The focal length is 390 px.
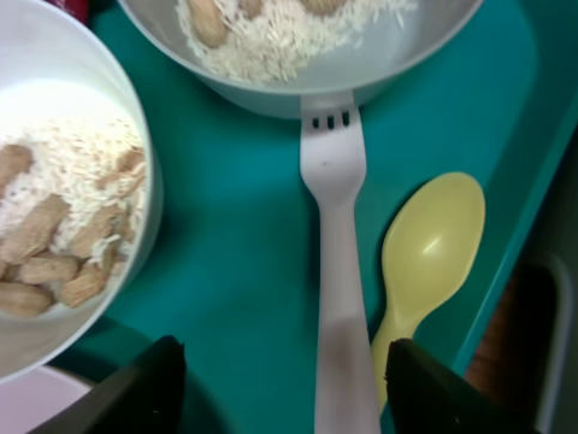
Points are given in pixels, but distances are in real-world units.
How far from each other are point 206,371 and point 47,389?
5.6 centimetres

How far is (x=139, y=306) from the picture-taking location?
6.13 inches

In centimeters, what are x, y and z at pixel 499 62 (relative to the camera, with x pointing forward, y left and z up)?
(16.5, -8.9, 6.5)

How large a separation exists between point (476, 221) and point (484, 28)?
0.086 meters

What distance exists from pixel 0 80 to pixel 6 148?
0.083ft

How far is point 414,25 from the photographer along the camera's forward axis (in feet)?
0.496

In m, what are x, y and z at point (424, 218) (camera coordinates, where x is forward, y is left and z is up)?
(0.148, -0.051, -0.001)

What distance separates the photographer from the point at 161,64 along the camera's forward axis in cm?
16.5

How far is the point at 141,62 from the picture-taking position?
0.165 m

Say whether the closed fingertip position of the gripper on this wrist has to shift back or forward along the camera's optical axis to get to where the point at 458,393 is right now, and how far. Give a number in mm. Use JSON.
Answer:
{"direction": "back", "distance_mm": 30}

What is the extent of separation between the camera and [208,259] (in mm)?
157

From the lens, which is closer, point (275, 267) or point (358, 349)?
point (358, 349)

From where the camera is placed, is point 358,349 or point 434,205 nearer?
point 358,349

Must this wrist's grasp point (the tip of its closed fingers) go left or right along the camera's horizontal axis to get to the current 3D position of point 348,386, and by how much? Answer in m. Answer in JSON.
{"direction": "right", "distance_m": 0.020}

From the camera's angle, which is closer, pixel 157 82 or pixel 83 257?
pixel 83 257

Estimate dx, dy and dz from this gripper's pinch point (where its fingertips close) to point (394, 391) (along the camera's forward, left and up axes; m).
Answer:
(-0.005, -0.026, -0.006)

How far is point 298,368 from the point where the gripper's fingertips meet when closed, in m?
0.064

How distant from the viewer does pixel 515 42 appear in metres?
0.165

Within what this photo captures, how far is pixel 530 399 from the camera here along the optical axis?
143 mm

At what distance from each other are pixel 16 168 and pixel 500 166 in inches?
7.48

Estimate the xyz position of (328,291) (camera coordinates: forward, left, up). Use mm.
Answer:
(133, -13, -25)

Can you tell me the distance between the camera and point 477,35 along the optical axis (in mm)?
165

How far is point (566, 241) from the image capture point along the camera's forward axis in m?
0.137

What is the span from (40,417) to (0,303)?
0.155 ft

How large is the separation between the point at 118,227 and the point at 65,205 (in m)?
0.023
